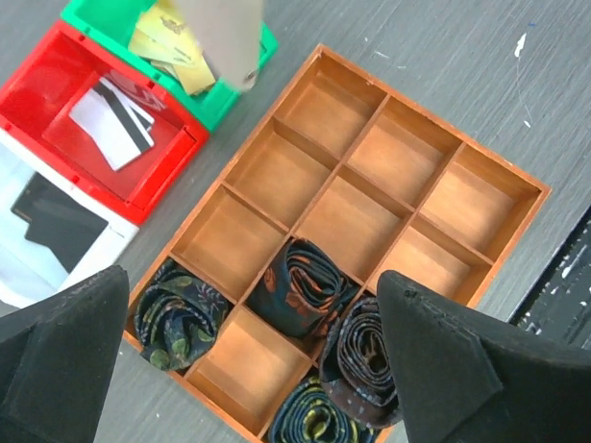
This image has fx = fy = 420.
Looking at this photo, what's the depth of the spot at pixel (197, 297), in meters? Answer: 0.355 meters.
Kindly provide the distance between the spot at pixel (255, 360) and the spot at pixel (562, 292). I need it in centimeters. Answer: About 31.2 centimeters.
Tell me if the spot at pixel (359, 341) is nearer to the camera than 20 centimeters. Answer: No
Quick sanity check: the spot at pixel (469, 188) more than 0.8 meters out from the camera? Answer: No
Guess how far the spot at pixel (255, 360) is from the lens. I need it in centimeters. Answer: About 41.2 centimeters from the camera.
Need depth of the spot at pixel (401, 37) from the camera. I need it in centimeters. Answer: The depth is 47.4 centimeters.
